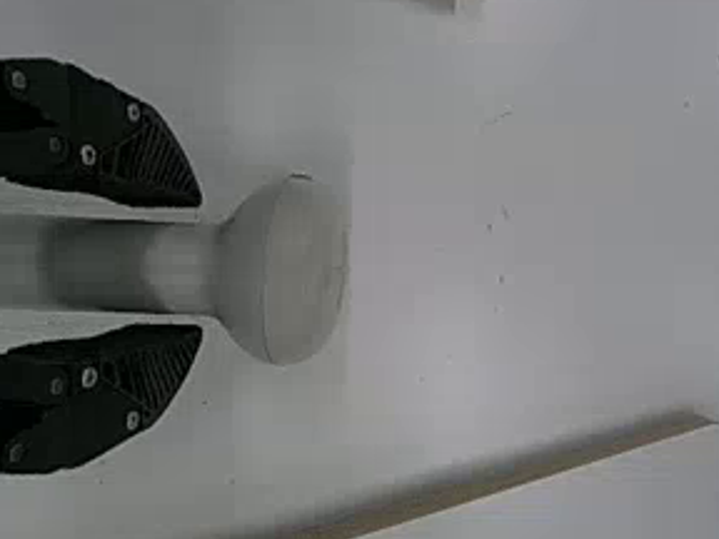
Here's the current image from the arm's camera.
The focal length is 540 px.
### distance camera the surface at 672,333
36.1 cm.

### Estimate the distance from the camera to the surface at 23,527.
21.0 cm.

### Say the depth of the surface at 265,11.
23.0 cm.

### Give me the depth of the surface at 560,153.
30.4 cm.

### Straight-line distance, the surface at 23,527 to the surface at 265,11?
22.8 cm.

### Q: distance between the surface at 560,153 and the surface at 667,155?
9.3 cm.

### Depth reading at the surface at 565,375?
32.3 cm.

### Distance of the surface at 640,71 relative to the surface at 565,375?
19.2 cm.

